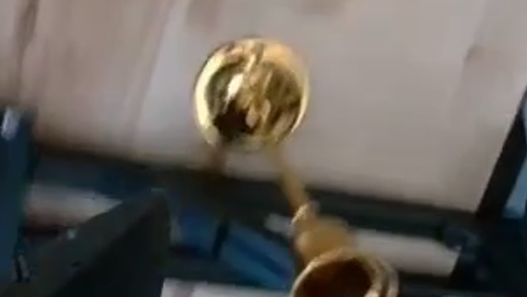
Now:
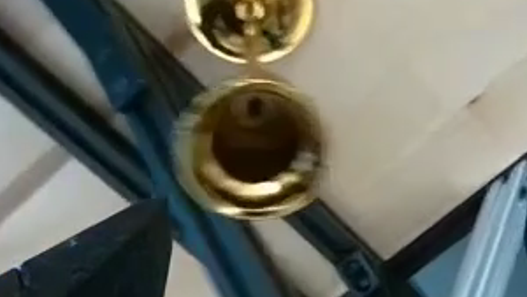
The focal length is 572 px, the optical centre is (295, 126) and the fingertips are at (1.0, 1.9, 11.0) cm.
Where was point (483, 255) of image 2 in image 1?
out of view
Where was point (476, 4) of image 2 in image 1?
out of view
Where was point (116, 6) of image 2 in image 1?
[160, 171]
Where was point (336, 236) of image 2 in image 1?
[427, 221]
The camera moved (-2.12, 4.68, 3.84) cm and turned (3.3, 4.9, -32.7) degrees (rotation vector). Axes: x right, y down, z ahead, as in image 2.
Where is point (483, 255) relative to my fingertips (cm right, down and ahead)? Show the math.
Match in image 1: out of view, so can't triangulate
Estimated depth ≈ 32.3 cm
Right of the camera = (x - centre x) * depth / focal length = (483 - 295) * 32.3 / 572 = 10.6 cm
Down from the camera = (y - centre y) * depth / focal length = (255 - 126) * 32.3 / 572 = 7.3 cm
Offset = (right, down, depth) - fingertips = (10.6, 7.3, 32.3) - (1.0, 1.9, 11.0) = (9.6, 5.4, 21.3) cm
Between the fingers? no
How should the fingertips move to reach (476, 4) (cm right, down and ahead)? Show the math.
Match in image 1: out of view, so can't triangulate
Estimated depth ≈ 31.3 cm
Right of the camera = (x - centre x) * depth / focal length = (476 - 295) * 31.3 / 572 = 9.9 cm
Down from the camera = (y - centre y) * depth / focal length = (4 - 126) * 31.3 / 572 = -6.7 cm
Offset = (right, down, depth) - fingertips = (9.9, -6.7, 31.3) - (1.0, 1.9, 11.0) = (8.9, -8.6, 20.3) cm
Between the fingers? no
